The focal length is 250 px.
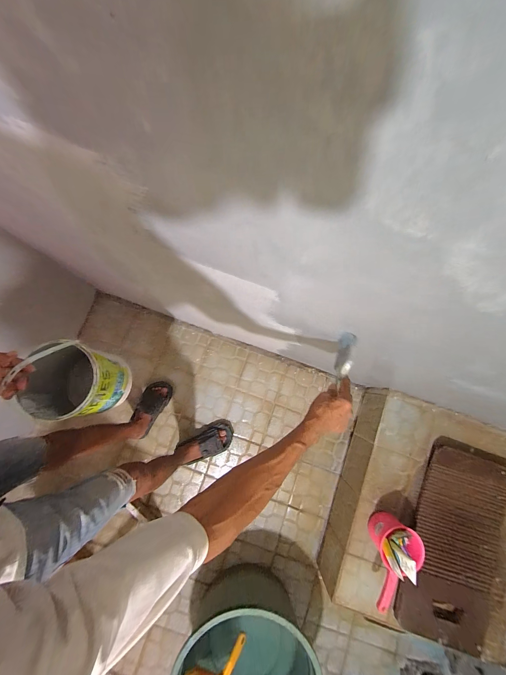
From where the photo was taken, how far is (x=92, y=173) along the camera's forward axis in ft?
1.027

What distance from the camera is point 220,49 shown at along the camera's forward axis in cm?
14.6

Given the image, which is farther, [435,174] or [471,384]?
[471,384]

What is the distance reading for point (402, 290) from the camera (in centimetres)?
33.1

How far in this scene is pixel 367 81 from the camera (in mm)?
138

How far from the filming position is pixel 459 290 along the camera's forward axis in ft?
0.946

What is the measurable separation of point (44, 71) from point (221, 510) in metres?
0.480

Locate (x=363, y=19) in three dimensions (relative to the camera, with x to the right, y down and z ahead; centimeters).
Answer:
(5.3, -15.1, 11.8)

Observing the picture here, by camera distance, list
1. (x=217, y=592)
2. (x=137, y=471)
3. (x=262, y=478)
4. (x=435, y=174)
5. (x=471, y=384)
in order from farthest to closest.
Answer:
(x=217, y=592)
(x=137, y=471)
(x=471, y=384)
(x=262, y=478)
(x=435, y=174)

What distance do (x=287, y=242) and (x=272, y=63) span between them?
17.1 cm

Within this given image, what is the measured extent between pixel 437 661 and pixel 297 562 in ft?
2.353

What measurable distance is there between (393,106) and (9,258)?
1081 millimetres

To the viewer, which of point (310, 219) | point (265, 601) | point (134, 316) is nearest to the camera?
point (310, 219)

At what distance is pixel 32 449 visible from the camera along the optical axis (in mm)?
576

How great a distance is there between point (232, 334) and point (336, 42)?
3.586 ft

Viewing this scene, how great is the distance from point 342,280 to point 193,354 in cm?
96.6

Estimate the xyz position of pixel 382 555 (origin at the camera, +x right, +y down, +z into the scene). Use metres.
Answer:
(0.444, 0.751, 0.847)

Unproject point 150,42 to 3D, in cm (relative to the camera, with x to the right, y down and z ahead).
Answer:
(-6.4, -18.3, 15.4)

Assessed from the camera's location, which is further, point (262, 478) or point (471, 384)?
point (471, 384)

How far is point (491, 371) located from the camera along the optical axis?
49.8 cm

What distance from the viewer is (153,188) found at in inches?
11.95

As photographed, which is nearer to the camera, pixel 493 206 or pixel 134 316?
pixel 493 206

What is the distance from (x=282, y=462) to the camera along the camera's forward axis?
393 millimetres
